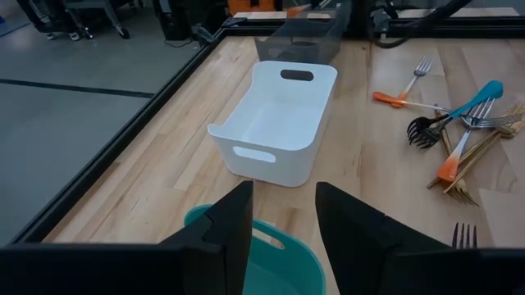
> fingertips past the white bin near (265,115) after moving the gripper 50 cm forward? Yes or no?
Yes
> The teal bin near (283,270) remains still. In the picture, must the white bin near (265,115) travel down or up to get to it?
down
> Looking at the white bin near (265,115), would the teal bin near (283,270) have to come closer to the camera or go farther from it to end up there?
farther
